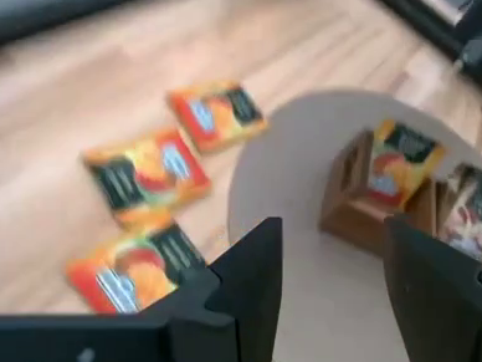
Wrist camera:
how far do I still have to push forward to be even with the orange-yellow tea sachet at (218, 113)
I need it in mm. 260 millimeters
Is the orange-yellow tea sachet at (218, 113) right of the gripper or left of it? left
